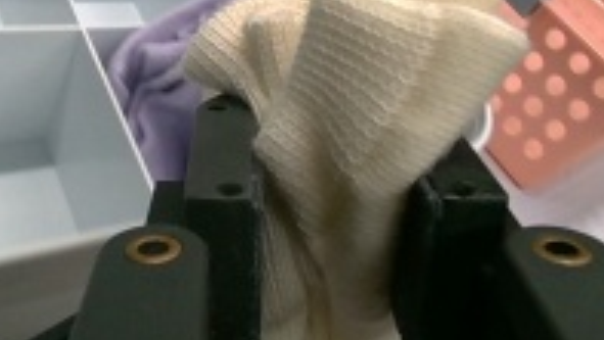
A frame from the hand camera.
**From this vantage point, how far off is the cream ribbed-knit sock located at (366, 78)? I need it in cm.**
Depth: 8.2 cm.

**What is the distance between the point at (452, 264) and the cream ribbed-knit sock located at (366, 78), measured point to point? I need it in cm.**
About 2.4 cm, straight-line.

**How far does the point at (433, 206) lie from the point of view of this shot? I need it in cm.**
7.8 cm.

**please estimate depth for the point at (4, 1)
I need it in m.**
About 0.244 m.

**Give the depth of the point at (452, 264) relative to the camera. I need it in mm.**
It's roughly 80 mm from the lens.

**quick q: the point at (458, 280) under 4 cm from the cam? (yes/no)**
No

